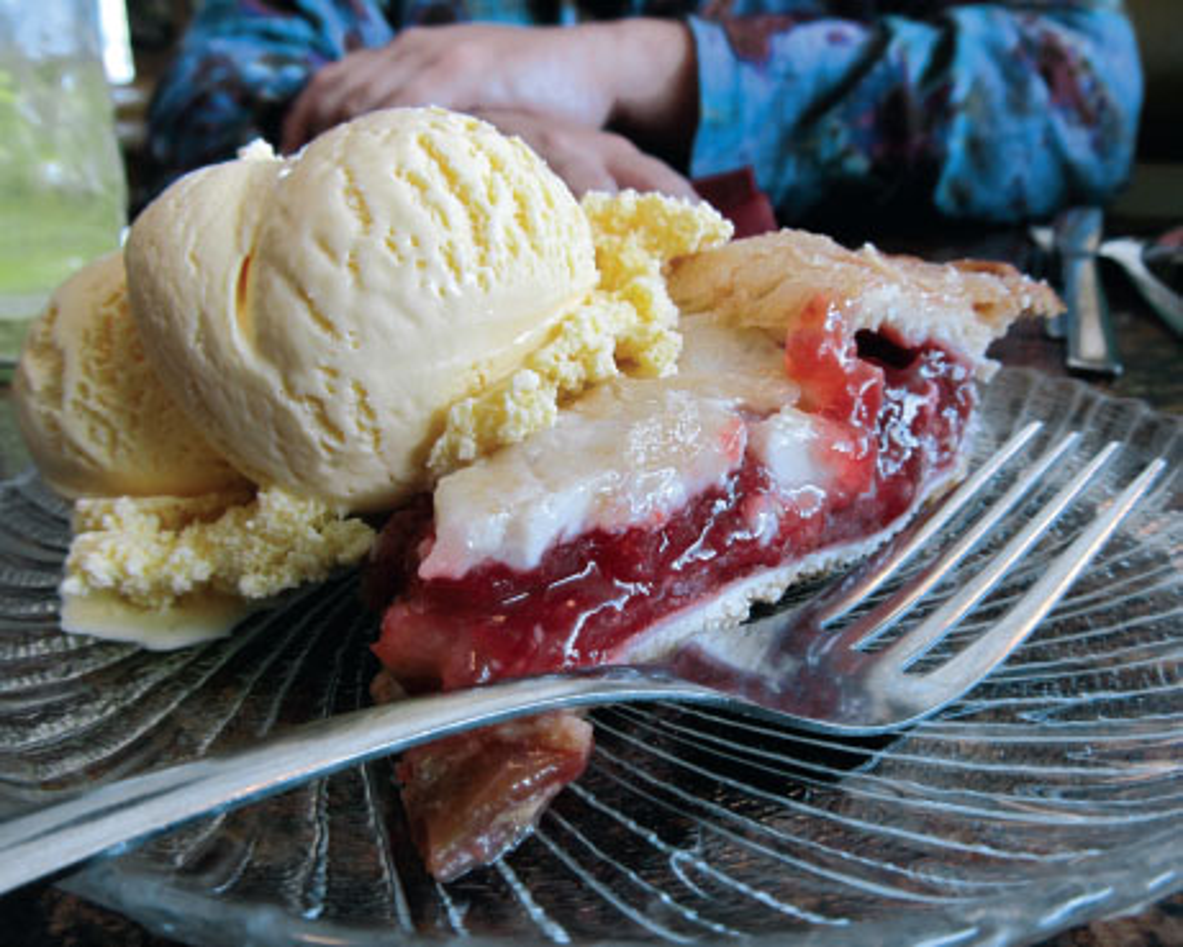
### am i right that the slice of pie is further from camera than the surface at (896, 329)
No

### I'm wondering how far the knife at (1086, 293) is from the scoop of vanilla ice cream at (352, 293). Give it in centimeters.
25.8 cm

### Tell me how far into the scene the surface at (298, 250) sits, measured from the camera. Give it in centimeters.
21.0 cm

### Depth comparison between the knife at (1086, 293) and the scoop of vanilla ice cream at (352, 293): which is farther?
The knife

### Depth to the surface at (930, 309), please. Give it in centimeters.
25.4 cm

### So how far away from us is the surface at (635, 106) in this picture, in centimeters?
52.4 cm

